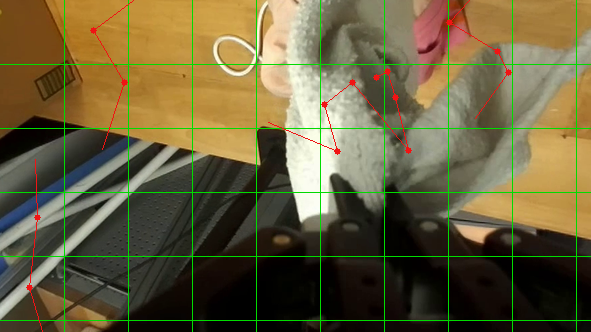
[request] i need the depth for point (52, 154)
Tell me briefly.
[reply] 63.6 inches from the camera.
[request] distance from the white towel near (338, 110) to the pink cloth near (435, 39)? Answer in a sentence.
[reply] They're about 13.5 inches apart.
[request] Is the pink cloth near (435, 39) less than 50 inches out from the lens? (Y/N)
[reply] Y
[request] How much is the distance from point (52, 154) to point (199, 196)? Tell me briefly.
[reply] Close to 23.3 inches.
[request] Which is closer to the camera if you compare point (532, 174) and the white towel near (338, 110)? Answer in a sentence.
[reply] It looks like the white towel near (338, 110) is nearer.
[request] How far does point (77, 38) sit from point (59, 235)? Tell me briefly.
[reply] Just about 34.6 inches.
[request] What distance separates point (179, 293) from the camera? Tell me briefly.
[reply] Close to 4.0 inches.
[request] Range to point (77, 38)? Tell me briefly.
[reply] About 31.1 inches.
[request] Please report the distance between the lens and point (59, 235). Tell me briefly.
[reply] Roughly 58.0 inches from the viewpoint.
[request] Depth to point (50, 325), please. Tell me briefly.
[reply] About 56.6 inches from the camera.
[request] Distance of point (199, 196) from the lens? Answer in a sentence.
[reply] Its depth is about 55.6 inches.
